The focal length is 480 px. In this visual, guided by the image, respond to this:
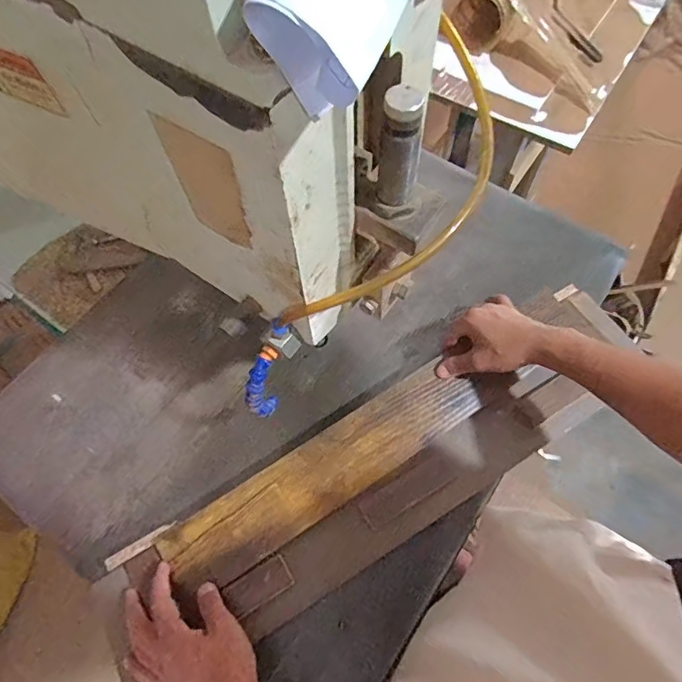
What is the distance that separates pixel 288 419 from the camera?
24.11 inches

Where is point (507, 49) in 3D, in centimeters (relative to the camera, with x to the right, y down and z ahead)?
(31.4, -55.2, 90.9)

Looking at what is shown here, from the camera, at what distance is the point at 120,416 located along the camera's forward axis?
615 mm

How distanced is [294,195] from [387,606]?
45.5cm

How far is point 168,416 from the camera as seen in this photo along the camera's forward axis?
61.9 centimetres

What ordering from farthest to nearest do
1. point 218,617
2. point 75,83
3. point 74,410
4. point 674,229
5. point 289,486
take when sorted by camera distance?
1. point 674,229
2. point 74,410
3. point 289,486
4. point 218,617
5. point 75,83

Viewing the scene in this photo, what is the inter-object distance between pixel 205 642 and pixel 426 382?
0.351 m

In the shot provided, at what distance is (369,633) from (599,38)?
1.079m

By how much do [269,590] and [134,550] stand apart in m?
0.154

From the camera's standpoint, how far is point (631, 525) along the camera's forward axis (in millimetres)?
1443

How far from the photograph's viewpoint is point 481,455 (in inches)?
22.80

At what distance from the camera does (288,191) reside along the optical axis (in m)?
0.265

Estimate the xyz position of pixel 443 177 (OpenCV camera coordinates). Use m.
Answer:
(0.167, -0.266, 0.784)

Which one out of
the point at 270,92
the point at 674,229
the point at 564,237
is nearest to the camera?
the point at 270,92

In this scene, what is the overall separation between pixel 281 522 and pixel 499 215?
21.61 inches

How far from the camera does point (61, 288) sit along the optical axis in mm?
1038

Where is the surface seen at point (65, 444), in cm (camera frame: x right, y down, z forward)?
(-34.1, 12.9, 59.6)

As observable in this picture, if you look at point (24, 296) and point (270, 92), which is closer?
point (270, 92)

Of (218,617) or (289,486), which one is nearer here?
(218,617)

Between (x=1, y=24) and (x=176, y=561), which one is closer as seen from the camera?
(x=1, y=24)

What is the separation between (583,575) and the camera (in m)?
0.314

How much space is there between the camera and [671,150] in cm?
217.6

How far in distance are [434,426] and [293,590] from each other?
23.7cm
